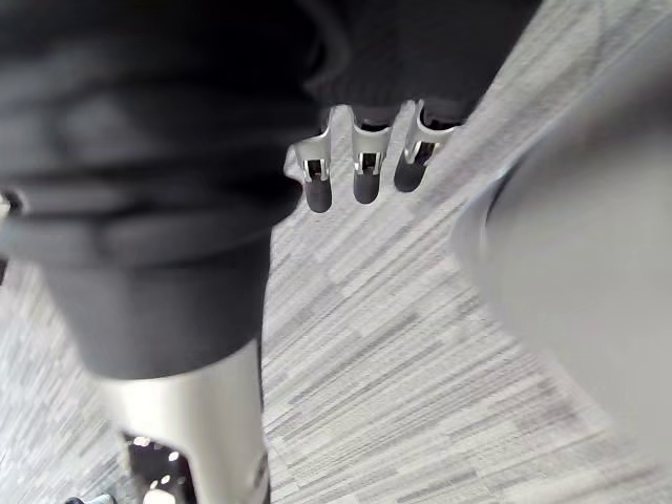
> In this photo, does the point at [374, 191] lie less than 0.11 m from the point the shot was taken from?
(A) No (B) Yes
A
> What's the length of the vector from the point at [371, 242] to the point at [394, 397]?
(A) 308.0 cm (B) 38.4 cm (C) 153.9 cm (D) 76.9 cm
B
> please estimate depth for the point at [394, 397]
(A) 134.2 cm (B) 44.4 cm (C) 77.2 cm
C
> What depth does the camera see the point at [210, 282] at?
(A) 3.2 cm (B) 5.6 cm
B
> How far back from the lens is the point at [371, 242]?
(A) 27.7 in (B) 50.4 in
A
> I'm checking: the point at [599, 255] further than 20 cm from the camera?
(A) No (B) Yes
B
